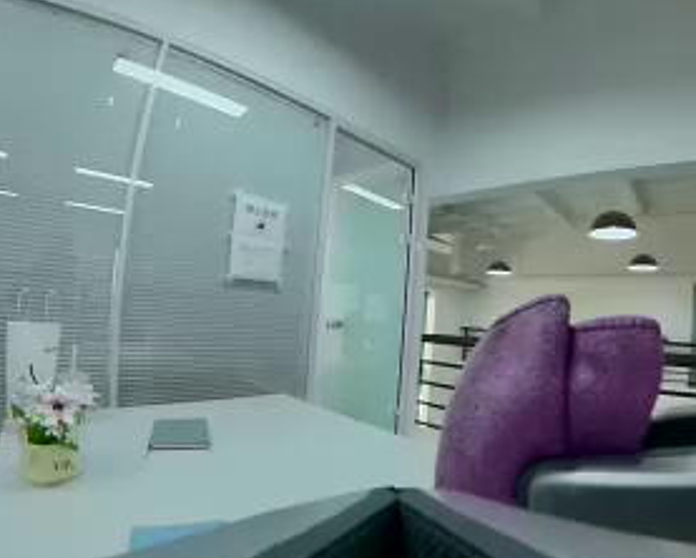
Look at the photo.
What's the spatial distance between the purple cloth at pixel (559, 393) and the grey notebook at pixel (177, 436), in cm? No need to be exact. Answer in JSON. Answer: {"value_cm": 106}
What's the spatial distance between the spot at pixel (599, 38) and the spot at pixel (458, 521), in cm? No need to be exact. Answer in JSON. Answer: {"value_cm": 320}
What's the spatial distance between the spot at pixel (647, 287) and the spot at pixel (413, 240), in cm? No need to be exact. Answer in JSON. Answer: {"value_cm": 362}
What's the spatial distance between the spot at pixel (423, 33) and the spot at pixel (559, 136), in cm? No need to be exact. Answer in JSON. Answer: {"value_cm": 159}
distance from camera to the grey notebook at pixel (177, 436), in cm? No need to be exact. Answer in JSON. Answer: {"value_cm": 93}
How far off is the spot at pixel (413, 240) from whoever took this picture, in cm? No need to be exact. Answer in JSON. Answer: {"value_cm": 298}
